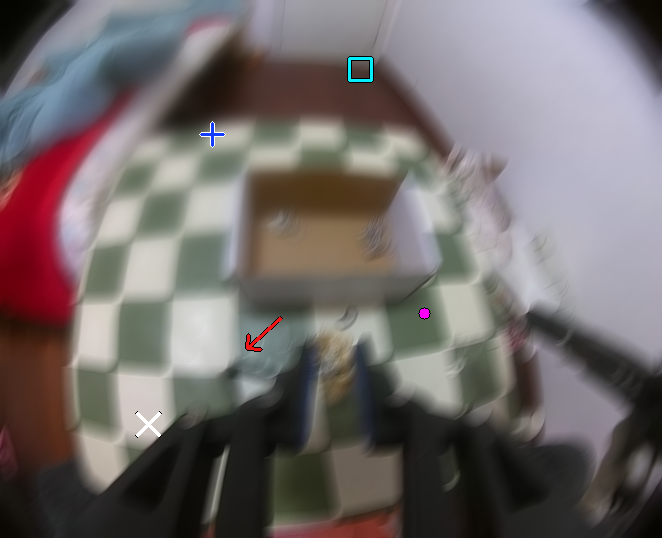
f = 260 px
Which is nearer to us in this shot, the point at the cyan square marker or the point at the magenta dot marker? the point at the magenta dot marker
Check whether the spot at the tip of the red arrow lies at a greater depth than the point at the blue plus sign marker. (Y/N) N
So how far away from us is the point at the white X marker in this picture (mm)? roughly 174 mm
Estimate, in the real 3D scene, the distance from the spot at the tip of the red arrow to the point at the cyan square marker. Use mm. roughly 2313 mm
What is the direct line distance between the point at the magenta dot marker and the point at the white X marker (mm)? roughly 326 mm
